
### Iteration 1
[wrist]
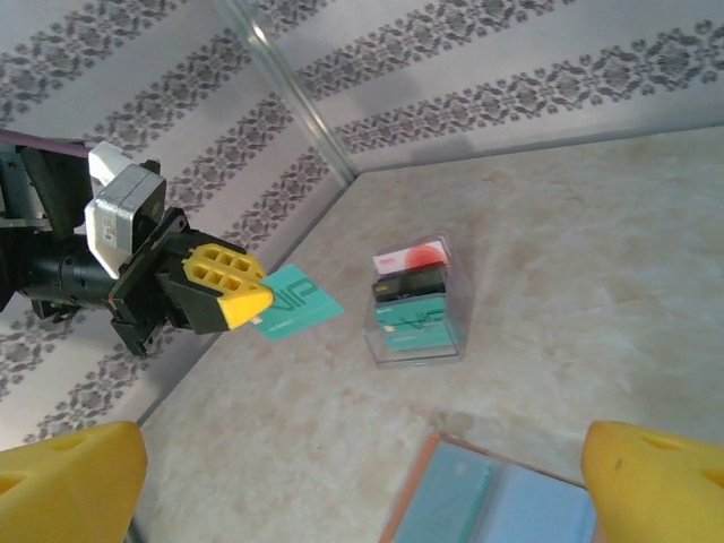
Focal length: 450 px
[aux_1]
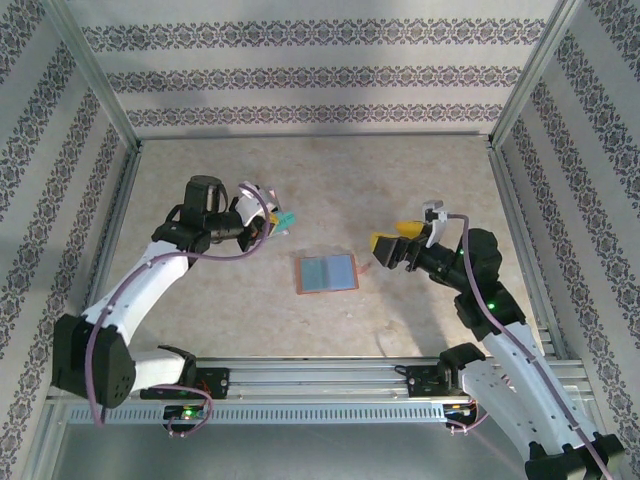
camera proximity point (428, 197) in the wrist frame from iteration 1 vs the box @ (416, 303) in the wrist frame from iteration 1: box @ (416, 303) in the wrist frame from iteration 1
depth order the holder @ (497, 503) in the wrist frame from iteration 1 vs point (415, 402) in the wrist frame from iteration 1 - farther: point (415, 402) in the wrist frame from iteration 1

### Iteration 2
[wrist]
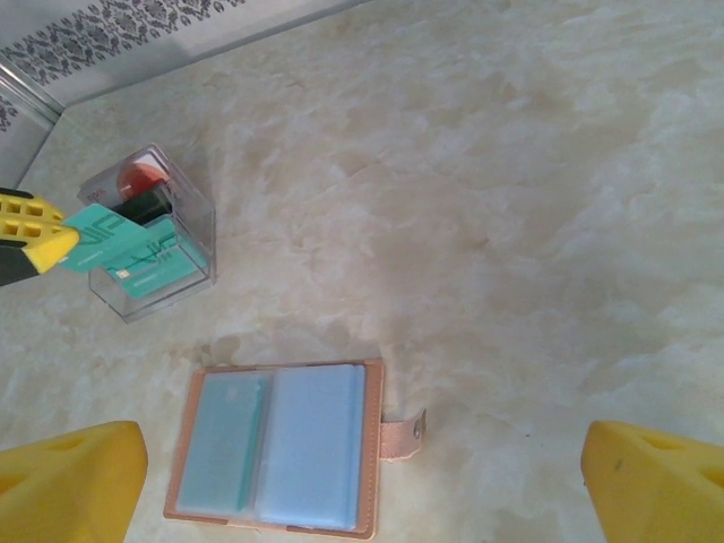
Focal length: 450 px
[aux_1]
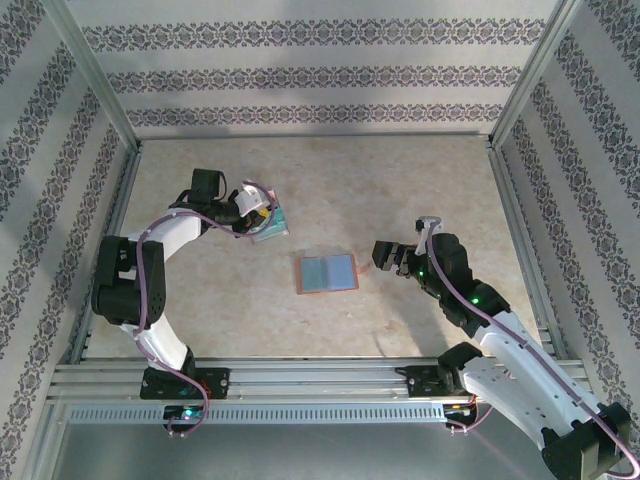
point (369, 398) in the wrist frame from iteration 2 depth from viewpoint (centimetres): 28
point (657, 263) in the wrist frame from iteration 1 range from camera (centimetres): 41
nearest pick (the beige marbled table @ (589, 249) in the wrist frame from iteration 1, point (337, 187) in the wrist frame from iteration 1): beige marbled table @ (589, 249) in the wrist frame from iteration 1
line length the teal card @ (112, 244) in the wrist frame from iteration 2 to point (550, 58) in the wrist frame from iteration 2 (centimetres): 39
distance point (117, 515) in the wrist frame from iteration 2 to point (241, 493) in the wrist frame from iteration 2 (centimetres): 22
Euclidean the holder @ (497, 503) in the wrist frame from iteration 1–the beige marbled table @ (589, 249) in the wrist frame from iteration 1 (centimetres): 28
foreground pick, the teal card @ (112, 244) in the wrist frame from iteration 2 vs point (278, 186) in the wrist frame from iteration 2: teal card @ (112, 244) in the wrist frame from iteration 2
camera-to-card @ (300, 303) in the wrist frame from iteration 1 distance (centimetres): 32
